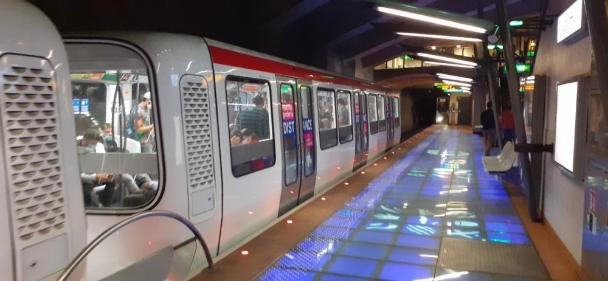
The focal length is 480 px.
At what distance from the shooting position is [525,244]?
17.6ft

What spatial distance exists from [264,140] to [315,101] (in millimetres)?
2348

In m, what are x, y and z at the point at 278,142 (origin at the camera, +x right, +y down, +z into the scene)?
(-0.34, 0.03, 6.27)

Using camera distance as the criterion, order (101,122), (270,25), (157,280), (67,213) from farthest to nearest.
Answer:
(270,25) > (101,122) > (157,280) > (67,213)

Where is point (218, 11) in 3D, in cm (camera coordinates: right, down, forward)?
(-172, -259, 959)

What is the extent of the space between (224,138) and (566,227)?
12.1 ft

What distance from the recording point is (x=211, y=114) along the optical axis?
183 inches

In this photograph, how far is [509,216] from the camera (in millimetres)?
6641

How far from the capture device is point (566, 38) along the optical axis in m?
4.88

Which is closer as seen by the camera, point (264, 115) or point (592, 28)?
point (592, 28)

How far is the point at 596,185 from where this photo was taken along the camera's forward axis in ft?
12.4

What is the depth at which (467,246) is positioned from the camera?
17.5 ft

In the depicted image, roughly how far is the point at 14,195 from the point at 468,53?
34.3 m

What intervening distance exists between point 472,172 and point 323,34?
610 cm

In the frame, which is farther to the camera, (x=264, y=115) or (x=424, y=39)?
(x=424, y=39)

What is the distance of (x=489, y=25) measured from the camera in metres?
6.46

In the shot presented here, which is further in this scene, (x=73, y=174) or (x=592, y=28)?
(x=592, y=28)

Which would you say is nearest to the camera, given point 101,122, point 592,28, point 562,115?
point 592,28

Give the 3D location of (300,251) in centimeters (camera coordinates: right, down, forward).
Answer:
(-4, 118, 508)

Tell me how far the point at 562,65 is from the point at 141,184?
4.76 meters

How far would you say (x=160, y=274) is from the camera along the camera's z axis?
12.4ft

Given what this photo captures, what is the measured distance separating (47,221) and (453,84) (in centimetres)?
3022

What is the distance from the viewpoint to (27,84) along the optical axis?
2053 mm
